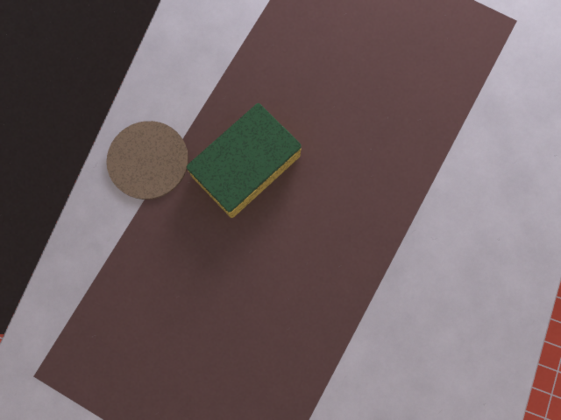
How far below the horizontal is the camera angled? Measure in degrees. approx. 78°
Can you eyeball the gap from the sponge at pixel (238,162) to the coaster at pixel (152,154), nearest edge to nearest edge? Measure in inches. approx. 0.3 inches
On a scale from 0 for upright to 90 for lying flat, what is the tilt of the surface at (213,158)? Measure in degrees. approx. 90°
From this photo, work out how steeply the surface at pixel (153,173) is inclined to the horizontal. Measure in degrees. approx. 0°
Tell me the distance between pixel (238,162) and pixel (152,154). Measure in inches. approx. 4.3 inches
